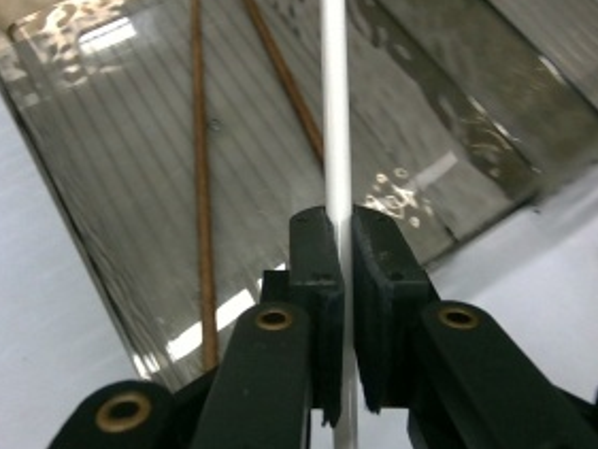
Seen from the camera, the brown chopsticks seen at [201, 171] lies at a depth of 10 inches.
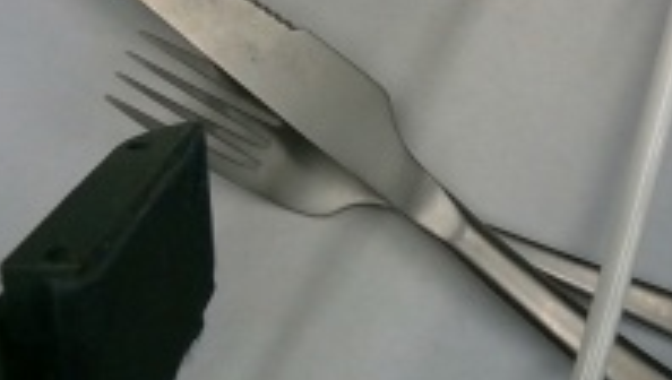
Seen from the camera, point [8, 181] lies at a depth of 7 inches.
